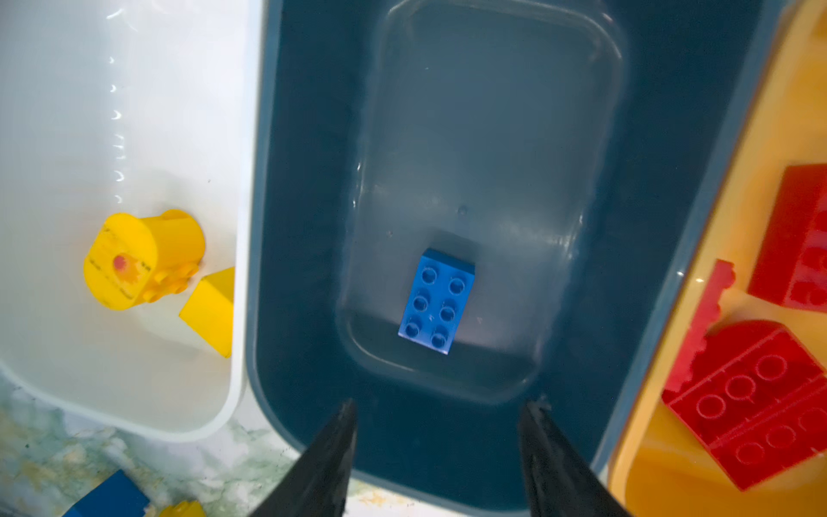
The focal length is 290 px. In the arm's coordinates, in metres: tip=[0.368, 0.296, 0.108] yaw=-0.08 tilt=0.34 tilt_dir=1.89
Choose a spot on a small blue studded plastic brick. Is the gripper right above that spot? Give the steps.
Small blue studded plastic brick: pixel (443, 281)
Going straight down, the gripper lands at: (448, 326)
Gap right in the picture ≈ -0.003 m
Gap up in the picture ≈ 0.025 m
Picture right, in the arm's axes = (cos(yaw), sin(yaw)) = (cos(-0.08), sin(-0.08)) = (0.997, -0.080)
Picture up, in the arm's axes = (-sin(yaw), cos(yaw)) = (0.080, 0.997)
Move = gap right × picture right + gap up × picture up = -0.003 × (0.997, -0.080) + 0.025 × (0.080, 0.997) = (-0.001, 0.025) m
Goal = tip + move = (0.368, 0.296) + (-0.001, 0.025) = (0.367, 0.321) m
Distance to move = √((-0.001)² + 0.025²) = 0.025 m
Lined up (within 0.02 m)? 0.025 ≥ 0.02, so no
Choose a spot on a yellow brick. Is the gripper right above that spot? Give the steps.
Yellow brick: pixel (208, 309)
Going straight down, the gripper lands at: (448, 326)
Gap right in the picture ≈ -0.143 m
Gap up in the picture ≈ 0.007 m
Picture right, in the arm's axes = (cos(yaw), sin(yaw)) = (cos(-0.08), sin(-0.08)) = (0.997, -0.080)
Picture up, in the arm's axes = (-sin(yaw), cos(yaw)) = (0.080, 0.997)
Move = gap right × picture right + gap up × picture up = -0.143 × (0.997, -0.080) + 0.007 × (0.080, 0.997) = (-0.142, 0.018) m
Goal = tip + move = (0.368, 0.296) + (-0.142, 0.018) = (0.226, 0.314) m
Distance to move = √((-0.142)² + 0.018²) = 0.143 m
Lined up (within 0.02 m)? 0.143 ≥ 0.02, so no
